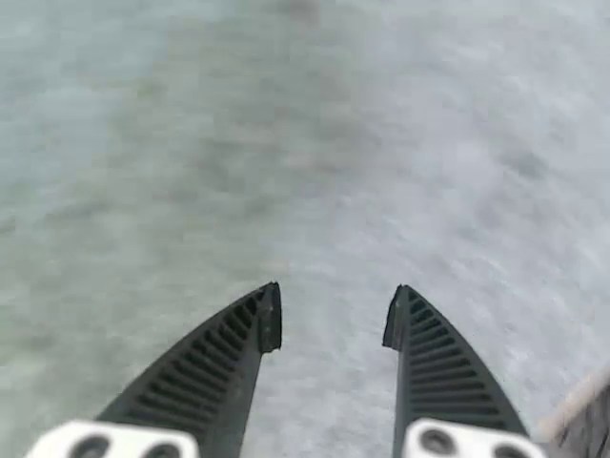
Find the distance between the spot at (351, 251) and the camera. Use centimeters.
Roughly 19.3 cm.
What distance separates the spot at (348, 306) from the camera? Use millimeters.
Roughly 194 mm.
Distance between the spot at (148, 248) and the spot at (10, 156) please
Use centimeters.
Roughly 6.5 cm.
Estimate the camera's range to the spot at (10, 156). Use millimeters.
Roughly 173 mm.
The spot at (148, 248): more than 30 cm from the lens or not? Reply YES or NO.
NO.
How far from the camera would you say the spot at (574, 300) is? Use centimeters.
Roughly 21.0 cm.
